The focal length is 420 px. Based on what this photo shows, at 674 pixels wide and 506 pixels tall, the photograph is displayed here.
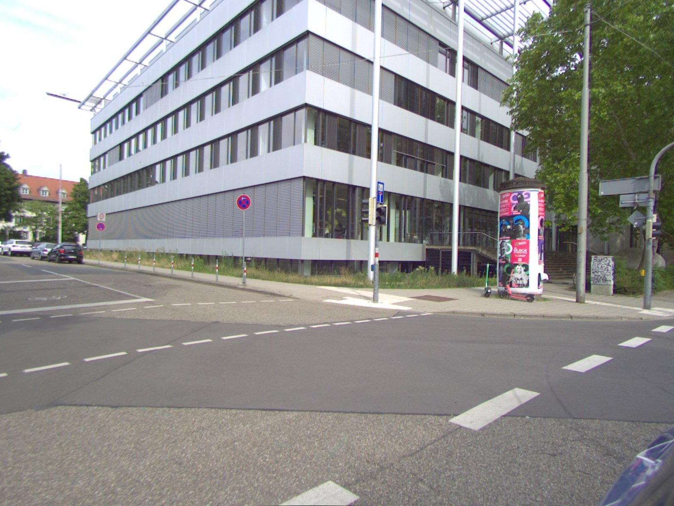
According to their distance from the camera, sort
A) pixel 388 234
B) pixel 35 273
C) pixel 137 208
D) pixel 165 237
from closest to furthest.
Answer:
pixel 35 273
pixel 388 234
pixel 165 237
pixel 137 208

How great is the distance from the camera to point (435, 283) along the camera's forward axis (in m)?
18.0

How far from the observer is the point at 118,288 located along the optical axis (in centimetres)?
1366

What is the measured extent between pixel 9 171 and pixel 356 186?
64.1 metres

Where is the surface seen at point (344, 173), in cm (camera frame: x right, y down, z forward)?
(42, -437, 2392)

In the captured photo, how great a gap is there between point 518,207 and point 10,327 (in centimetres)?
1485

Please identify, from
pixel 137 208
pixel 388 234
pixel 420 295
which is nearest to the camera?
pixel 420 295

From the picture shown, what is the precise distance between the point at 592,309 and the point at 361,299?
6844mm

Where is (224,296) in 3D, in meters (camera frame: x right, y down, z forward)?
(-3.52, 1.31, 12.94)

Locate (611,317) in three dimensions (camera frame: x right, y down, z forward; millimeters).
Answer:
(7410, 1674, 11811)

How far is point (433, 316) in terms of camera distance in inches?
415

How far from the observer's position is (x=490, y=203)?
3585 cm

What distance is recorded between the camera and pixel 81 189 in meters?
72.3

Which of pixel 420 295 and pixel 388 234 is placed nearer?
pixel 420 295

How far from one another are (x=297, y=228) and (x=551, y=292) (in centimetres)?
1221

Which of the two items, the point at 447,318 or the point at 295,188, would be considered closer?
the point at 447,318

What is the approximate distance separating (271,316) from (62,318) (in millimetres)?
4238

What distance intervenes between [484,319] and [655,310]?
23.4 feet

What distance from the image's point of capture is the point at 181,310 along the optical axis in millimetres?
9392

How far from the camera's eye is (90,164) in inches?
2210

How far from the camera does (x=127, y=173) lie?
144 ft

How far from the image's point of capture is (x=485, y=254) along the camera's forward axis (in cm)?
2787

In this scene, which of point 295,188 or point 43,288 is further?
point 295,188
